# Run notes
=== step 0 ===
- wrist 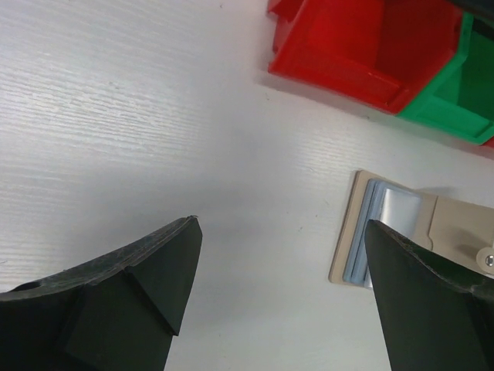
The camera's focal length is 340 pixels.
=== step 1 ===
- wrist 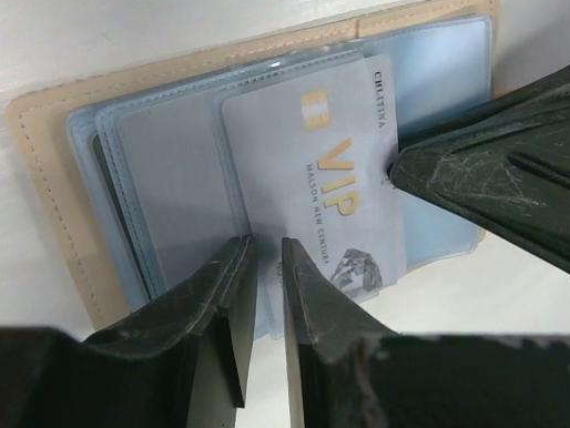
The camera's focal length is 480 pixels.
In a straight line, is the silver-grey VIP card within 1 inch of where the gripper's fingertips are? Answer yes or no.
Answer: No
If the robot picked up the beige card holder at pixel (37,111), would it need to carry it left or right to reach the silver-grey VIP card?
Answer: right
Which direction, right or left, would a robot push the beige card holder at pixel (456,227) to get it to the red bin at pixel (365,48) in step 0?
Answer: left
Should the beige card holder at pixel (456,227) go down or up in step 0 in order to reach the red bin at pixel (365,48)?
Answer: up
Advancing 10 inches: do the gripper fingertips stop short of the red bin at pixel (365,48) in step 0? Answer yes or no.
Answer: No
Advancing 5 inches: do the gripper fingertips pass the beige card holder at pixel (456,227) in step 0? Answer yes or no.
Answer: Yes
